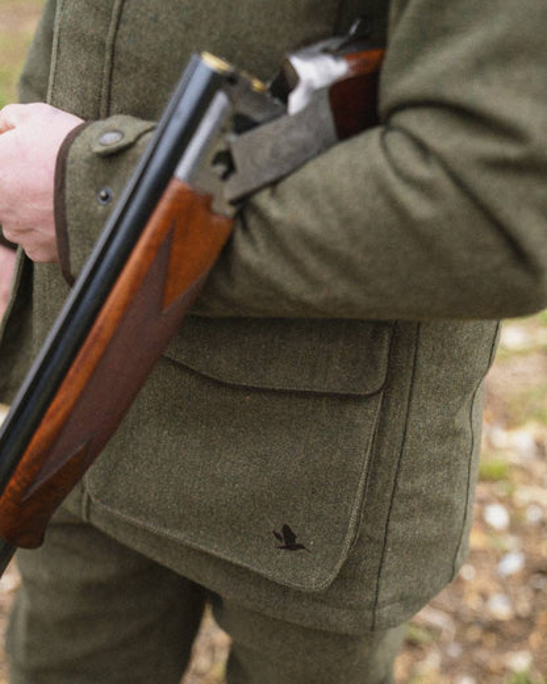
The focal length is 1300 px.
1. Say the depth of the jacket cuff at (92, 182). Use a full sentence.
The jacket cuff at (92, 182) lies at roughly 92.8 centimetres from the camera.
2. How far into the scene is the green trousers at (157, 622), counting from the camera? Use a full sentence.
Seen from the camera, the green trousers at (157, 622) lies at a depth of 126.8 centimetres.
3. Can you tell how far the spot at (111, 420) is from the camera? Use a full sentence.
Looking through the camera, the spot at (111, 420) is about 93.7 centimetres away.
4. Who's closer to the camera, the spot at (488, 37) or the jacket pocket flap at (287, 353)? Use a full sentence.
Of the two, the spot at (488, 37) and the jacket pocket flap at (287, 353), the one nearest the camera is the spot at (488, 37).
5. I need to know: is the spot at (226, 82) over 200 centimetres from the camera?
nope
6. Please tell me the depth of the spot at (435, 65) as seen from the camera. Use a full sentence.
Measured from the camera, the spot at (435, 65) is 81.1 centimetres away.
